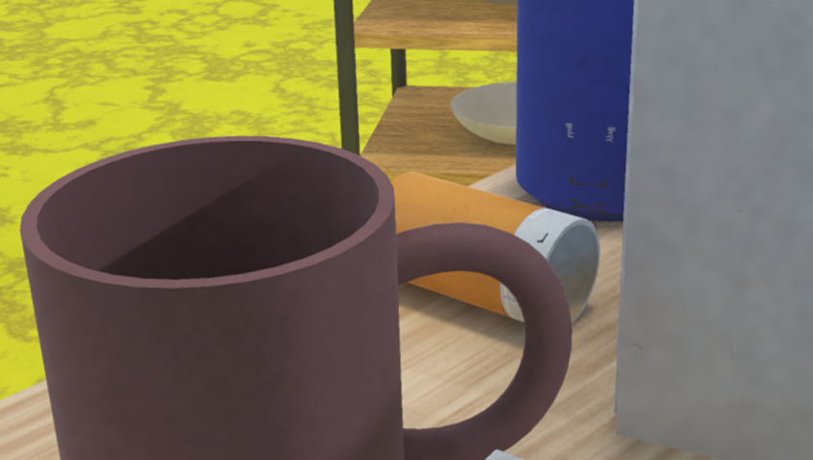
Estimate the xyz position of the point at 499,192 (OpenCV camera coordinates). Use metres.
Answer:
(0.033, -0.014, 0.449)

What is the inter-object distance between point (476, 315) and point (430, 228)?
0.397 ft

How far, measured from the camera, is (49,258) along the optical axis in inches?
8.74

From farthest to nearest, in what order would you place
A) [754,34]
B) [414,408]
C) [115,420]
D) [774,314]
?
[414,408]
[774,314]
[754,34]
[115,420]

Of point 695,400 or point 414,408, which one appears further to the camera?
point 414,408

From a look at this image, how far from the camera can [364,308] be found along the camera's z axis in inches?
9.06

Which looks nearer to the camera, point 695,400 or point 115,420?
point 115,420

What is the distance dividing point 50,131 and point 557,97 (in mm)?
2173

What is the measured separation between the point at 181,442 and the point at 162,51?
277.3 cm

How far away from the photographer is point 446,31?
1318mm

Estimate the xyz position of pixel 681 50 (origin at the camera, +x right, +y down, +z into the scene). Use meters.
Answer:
(0.058, -0.038, 0.265)

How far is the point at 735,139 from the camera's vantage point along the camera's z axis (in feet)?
0.878

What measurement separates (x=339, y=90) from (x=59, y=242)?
109.6cm

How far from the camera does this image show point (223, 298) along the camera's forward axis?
0.212 metres

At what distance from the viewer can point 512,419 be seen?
0.268 meters

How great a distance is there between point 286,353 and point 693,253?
10.7cm

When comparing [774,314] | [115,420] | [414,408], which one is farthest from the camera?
[414,408]

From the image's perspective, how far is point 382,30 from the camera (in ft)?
4.356

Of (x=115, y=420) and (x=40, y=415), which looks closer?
(x=115, y=420)

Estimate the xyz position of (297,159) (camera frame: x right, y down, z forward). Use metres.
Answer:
(-0.023, -0.015, 0.270)

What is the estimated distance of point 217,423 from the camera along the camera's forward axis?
22.2 cm

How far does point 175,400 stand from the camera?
0.721 ft

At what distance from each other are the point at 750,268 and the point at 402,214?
120 millimetres
